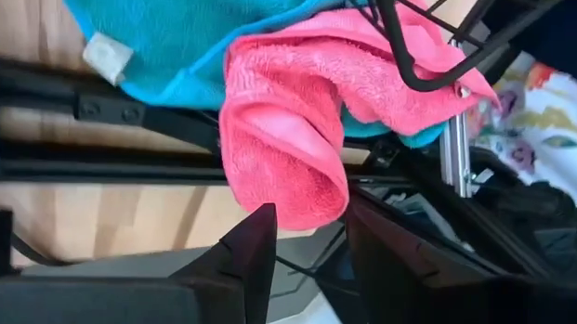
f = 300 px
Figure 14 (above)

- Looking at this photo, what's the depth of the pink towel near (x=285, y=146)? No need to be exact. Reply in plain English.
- It's about 159 mm away.
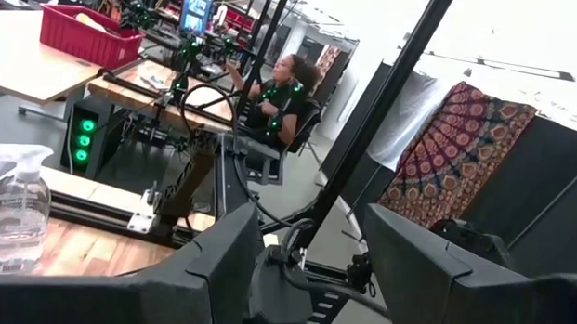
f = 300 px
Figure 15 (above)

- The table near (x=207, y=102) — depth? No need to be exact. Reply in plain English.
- 1993 mm or so.
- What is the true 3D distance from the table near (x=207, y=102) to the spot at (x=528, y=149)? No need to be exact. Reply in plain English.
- Somewhere around 2350 mm.
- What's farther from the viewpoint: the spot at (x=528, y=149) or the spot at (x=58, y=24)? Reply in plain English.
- The spot at (x=528, y=149) is deeper.
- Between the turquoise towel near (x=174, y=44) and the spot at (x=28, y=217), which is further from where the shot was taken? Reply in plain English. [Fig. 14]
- I'd go with the turquoise towel near (x=174, y=44).
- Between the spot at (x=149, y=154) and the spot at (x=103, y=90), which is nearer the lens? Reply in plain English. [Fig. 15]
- It looks like the spot at (x=103, y=90) is nearer.
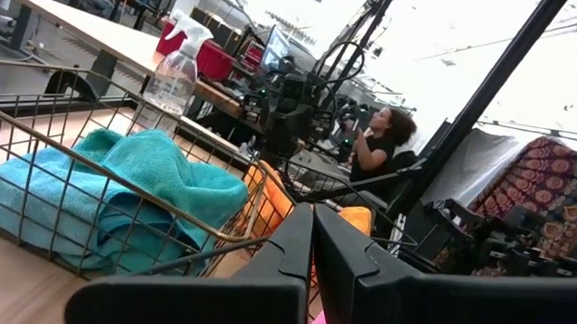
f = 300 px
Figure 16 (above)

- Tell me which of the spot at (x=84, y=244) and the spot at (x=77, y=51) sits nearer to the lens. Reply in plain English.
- The nearer one is the spot at (x=84, y=244).
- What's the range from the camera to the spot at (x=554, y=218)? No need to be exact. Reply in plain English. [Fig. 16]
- It's 2275 mm away.
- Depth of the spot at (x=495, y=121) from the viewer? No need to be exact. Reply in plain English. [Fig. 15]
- 2469 mm, roughly.
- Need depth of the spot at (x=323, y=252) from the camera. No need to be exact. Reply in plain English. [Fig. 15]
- Estimated at 2796 mm.
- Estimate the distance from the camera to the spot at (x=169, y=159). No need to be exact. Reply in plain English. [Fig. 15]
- Somewhere near 2782 mm.
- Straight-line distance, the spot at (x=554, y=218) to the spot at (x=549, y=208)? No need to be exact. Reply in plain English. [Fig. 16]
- Straight line: 87 mm.
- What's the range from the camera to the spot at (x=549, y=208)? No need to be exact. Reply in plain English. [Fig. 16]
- It's roughly 2326 mm from the lens.
